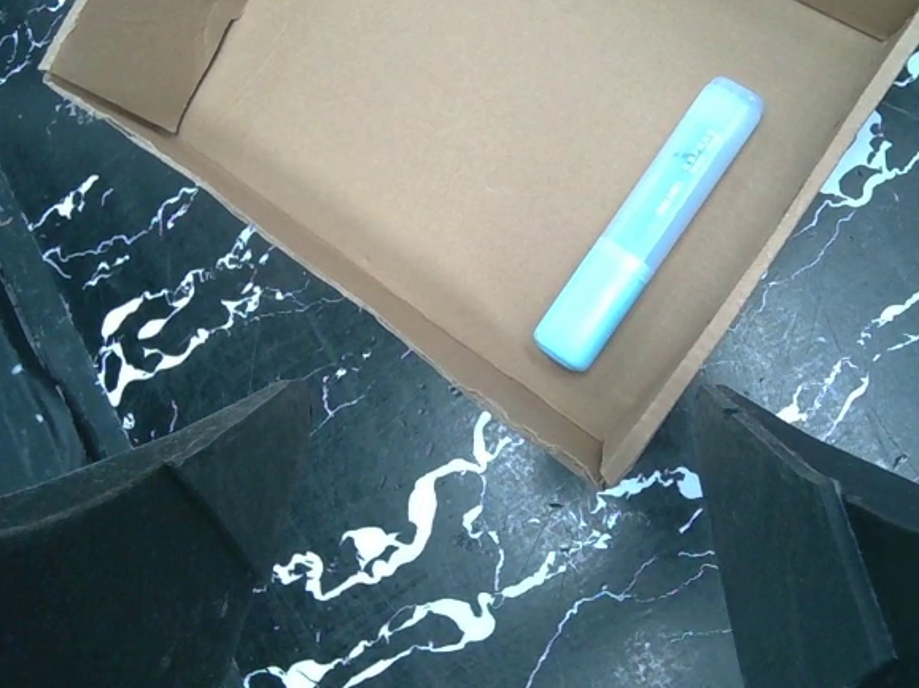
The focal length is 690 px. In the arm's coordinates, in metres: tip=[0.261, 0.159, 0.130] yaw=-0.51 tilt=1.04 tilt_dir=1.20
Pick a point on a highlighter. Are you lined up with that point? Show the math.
Highlighter: pixel (721, 119)
Going straight down, the gripper lands at: (576, 407)
Offset right in the image: about 0.057 m
Offset up in the image: about 0.099 m
Image right, in the arm's axes = (cos(yaw), sin(yaw)) = (cos(-0.51), sin(-0.51)) = (0.873, -0.488)
Image up, in the arm's axes = (-sin(yaw), cos(yaw)) = (0.488, 0.873)
Move = offset right * image right + offset up * image up = 0.057 * (0.873, -0.488) + 0.099 * (0.488, 0.873) = (0.098, 0.059) m
New position = tip + move = (0.261, 0.159) + (0.098, 0.059) = (0.359, 0.218) m
Length of the move = sqrt(0.098^2 + 0.059^2) = 0.114 m
Lined up (within 0.02 m)? 0.114 >= 0.02, so no
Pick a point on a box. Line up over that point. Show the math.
Box: pixel (415, 88)
Going straight down, the gripper lands at: (576, 407)
Offset right in the image: about -0.065 m
Offset up in the image: about 0.132 m
Image right, in the arm's axes = (cos(yaw), sin(yaw)) = (cos(-0.51), sin(-0.51)) = (0.873, -0.488)
Image up, in the arm's axes = (-sin(yaw), cos(yaw)) = (0.488, 0.873)
Move = offset right * image right + offset up * image up = -0.065 * (0.873, -0.488) + 0.132 * (0.488, 0.873) = (0.008, 0.147) m
New position = tip + move = (0.261, 0.159) + (0.008, 0.147) = (0.269, 0.306) m
Length of the move = sqrt(0.008^2 + 0.147^2) = 0.147 m
Lined up already (within 0.02 m)? 0.147 >= 0.02, so no
